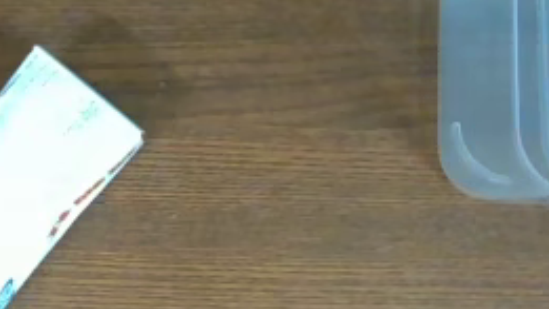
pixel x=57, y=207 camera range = 22.6 centimetres
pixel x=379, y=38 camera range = 28.9 centimetres
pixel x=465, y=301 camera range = 28.1 centimetres
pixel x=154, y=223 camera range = 26.3 centimetres
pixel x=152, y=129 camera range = 26.8 centimetres
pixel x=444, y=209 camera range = 28.5 centimetres
